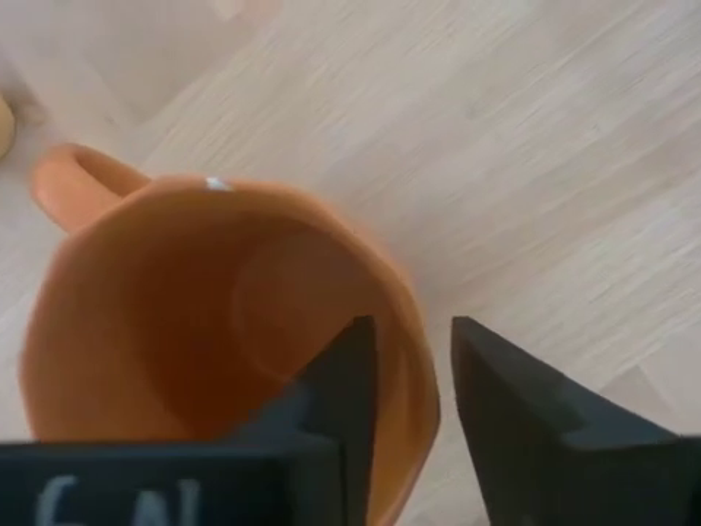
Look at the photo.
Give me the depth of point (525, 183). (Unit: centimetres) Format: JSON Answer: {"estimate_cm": 17.8}
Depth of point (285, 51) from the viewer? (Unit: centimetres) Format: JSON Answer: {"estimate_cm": 18.5}
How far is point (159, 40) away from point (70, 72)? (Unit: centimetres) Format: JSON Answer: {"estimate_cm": 7.0}
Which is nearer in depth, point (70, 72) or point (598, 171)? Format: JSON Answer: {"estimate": "point (598, 171)"}
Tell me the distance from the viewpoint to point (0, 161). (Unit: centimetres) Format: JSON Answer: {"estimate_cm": 35.9}
